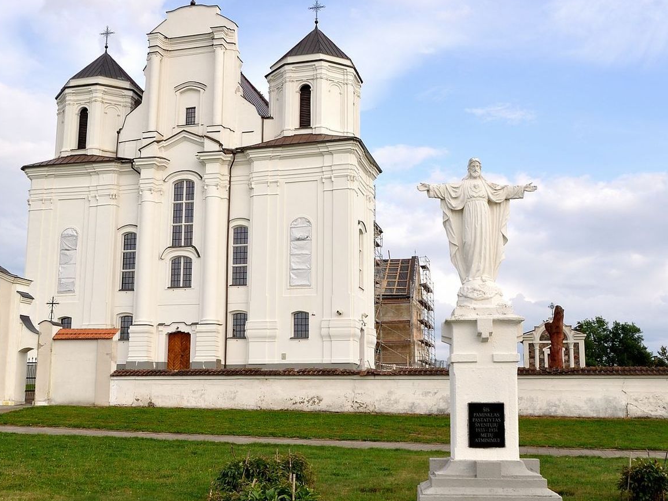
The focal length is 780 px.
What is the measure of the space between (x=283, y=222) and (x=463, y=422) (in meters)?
26.5

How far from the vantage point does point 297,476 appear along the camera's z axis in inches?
408

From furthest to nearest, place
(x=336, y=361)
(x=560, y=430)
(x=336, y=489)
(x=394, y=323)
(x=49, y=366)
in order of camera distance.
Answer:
(x=394, y=323)
(x=336, y=361)
(x=49, y=366)
(x=560, y=430)
(x=336, y=489)

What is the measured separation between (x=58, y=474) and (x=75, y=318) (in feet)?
84.7

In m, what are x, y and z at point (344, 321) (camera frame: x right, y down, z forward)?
(0.46, 3.09, 34.09)

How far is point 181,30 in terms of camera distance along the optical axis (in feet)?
130

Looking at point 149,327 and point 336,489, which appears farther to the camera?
point 149,327

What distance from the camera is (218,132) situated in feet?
123

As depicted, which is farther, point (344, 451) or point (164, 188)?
point (164, 188)

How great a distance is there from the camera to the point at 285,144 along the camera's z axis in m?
36.2

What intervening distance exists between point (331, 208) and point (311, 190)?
55.2 inches

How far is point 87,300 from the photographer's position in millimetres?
37575

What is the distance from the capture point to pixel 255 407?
26448mm

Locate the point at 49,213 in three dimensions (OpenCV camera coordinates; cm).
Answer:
(-1421, -185, 3927)

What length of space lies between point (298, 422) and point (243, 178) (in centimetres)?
1747

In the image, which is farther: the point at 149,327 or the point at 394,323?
the point at 394,323

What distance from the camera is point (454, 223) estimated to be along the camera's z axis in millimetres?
11490

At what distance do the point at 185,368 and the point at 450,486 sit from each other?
2777 cm

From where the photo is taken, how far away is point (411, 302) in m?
50.1

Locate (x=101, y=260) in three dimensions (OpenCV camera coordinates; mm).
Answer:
(-11250, 472, 37953)

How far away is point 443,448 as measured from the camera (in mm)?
17442

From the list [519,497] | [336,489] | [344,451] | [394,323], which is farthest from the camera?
[394,323]

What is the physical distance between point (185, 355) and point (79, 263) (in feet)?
23.5
